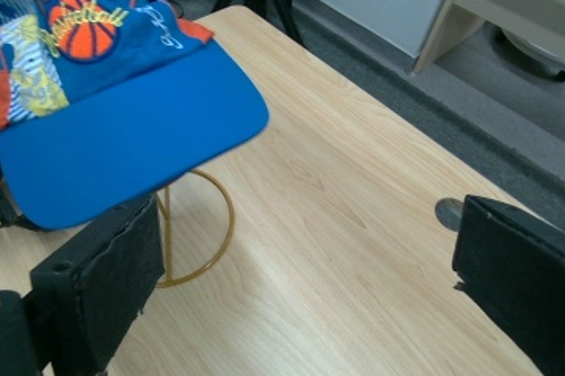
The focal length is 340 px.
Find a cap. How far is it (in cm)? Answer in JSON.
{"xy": [107, 91], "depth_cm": 17.7}
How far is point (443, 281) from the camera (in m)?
0.384
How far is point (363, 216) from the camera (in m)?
0.424
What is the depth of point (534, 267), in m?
0.068
